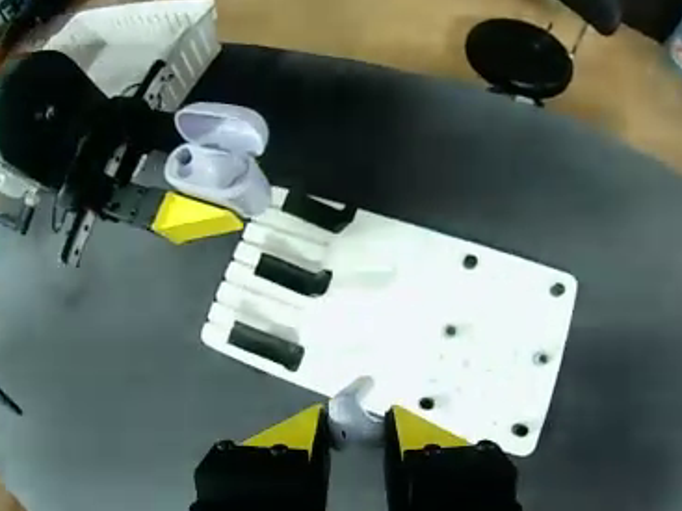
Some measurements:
Question: Say how far the spot at pixel <406, 23> is from the spot at pixel <530, 51>.
[1] 132.6 cm
[2] 72.7 cm
Answer: 2

Question: Quick one: depth of the spot at pixel <209, 329>?
[1] 60.2 cm
[2] 33.2 cm
[3] 109.2 cm
[4] 197.9 cm
Answer: 2

Question: Give me the range from the camera to the spot at pixel <406, 23>.
[1] 146.6 cm
[2] 74.8 cm
[3] 287.3 cm
[4] 38.2 cm
Answer: 1

